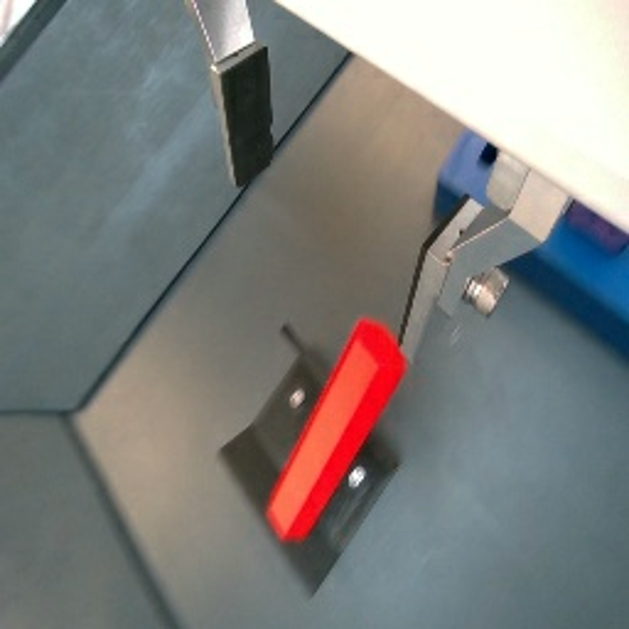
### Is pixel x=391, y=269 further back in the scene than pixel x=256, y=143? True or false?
True

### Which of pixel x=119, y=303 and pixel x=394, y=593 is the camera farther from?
pixel x=119, y=303

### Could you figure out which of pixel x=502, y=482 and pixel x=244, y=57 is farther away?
pixel x=502, y=482

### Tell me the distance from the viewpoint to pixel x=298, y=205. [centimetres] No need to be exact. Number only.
41

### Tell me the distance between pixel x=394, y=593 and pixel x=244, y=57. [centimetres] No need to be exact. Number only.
32

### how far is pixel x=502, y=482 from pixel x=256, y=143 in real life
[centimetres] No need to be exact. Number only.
29

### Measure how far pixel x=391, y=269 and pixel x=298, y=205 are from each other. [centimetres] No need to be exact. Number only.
11

